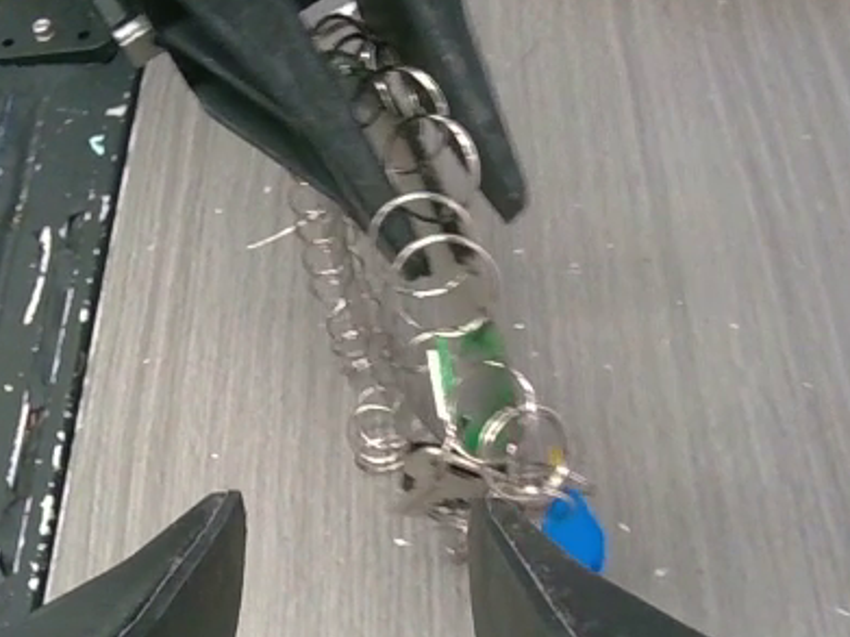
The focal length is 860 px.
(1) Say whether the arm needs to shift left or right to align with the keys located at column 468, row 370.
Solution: right
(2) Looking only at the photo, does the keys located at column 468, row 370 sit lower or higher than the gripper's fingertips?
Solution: higher
